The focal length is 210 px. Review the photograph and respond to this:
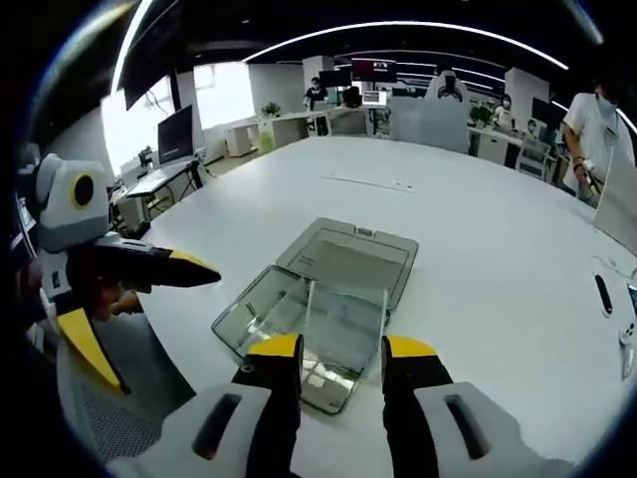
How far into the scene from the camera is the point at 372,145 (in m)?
0.92

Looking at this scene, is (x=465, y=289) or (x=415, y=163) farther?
(x=415, y=163)

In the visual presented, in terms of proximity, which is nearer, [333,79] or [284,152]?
[284,152]

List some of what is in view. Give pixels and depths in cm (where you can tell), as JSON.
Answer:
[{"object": "transparent divider sheet", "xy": [345, 317]}, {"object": "clear plastic compartment box", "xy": [261, 311]}, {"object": "white table", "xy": [479, 248], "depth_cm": 32.2}]

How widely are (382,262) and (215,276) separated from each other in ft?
0.66

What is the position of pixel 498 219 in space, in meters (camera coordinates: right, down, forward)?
(0.390, -0.057, 0.389)

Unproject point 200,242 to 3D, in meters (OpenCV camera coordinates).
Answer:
(-0.300, -0.002, 0.401)

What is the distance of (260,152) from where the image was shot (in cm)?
390.2

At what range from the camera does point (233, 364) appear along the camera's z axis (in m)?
0.20

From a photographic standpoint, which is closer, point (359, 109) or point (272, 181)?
point (272, 181)

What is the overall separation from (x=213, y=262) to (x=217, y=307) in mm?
112

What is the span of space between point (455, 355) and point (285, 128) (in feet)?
14.40

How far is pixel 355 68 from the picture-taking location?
2.21 metres

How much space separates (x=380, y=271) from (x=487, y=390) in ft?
0.68

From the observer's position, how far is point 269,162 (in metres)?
0.82

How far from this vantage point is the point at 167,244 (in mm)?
409

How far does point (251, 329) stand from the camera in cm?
23.8

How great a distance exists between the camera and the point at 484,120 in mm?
2110
